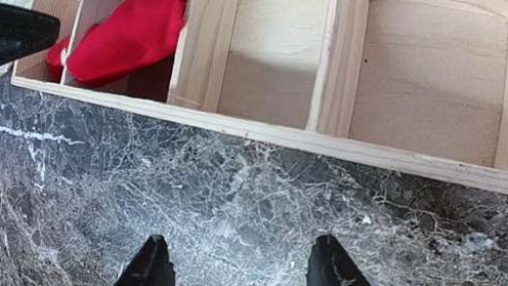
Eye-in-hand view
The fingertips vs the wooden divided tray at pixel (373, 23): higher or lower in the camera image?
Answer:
In the camera image, the fingertips appear lower than the wooden divided tray at pixel (373, 23).
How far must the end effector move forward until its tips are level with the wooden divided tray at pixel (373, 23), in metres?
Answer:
To be level with the wooden divided tray at pixel (373, 23), the gripper must still advance 0.110 metres.
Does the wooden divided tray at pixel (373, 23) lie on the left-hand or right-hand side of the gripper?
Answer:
Relative to the end effector, the wooden divided tray at pixel (373, 23) falls on the right.
